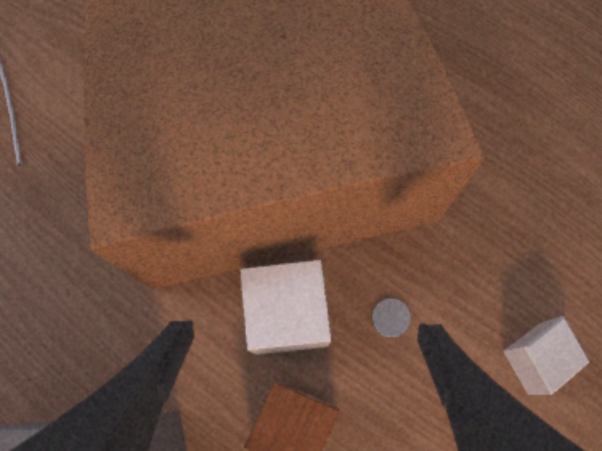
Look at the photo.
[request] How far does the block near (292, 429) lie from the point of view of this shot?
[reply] 187 mm
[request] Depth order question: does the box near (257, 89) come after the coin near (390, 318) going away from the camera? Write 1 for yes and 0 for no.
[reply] 0
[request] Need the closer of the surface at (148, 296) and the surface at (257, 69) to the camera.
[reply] the surface at (257, 69)
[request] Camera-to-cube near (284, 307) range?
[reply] 205 mm
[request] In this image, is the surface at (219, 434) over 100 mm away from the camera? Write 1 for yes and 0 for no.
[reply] 1
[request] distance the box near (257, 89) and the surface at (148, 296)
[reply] 129 mm
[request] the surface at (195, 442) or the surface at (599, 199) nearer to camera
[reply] the surface at (195, 442)
